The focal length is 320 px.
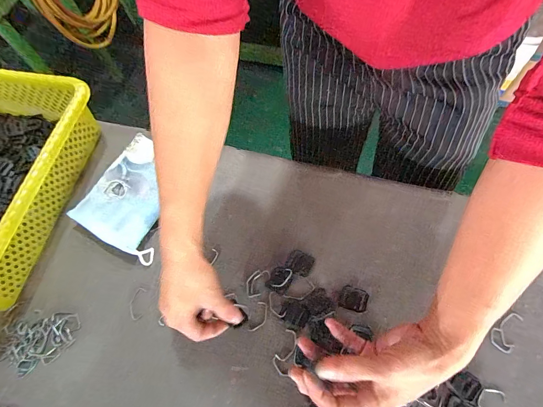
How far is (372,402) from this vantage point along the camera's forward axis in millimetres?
252

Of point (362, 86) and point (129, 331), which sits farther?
point (362, 86)

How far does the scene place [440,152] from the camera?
0.44 m

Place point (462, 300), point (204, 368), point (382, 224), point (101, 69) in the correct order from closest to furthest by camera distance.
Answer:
1. point (462, 300)
2. point (204, 368)
3. point (382, 224)
4. point (101, 69)

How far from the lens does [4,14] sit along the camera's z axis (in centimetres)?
97.7

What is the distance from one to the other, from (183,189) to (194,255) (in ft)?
0.21

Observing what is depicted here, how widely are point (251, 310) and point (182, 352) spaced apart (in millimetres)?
99

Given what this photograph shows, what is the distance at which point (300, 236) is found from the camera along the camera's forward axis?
0.44 m

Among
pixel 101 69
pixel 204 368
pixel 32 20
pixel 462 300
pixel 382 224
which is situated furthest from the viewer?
pixel 101 69

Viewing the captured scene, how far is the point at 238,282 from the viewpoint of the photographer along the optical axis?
41.5 cm

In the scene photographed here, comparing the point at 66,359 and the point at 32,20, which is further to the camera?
the point at 32,20

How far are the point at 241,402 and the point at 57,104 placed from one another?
52.2 cm

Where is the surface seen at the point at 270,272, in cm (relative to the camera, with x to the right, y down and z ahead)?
(0.1, 9.5, 41.8)

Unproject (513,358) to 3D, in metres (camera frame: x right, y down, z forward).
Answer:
(0.293, 0.188, 0.355)

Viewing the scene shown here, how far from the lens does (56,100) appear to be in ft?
1.72

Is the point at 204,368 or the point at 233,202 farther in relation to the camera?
the point at 233,202

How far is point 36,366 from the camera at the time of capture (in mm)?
397

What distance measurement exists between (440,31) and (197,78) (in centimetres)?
24.3

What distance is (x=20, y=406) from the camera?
380 mm

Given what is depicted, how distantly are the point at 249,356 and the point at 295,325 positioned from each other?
0.07m

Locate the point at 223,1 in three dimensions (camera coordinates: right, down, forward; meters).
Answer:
(-0.037, -0.159, 0.265)

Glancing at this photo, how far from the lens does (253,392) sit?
1.180ft

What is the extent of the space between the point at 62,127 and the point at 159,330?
0.30 meters
